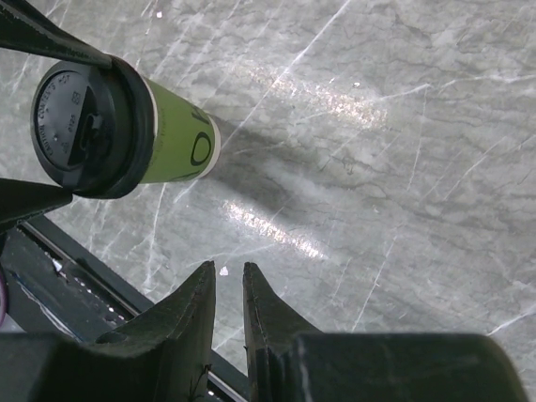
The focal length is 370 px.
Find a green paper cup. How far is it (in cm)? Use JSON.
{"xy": [111, 131], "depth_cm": 20.1}
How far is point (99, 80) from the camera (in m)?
0.201
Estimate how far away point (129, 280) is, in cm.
38.4
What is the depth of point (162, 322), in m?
0.085
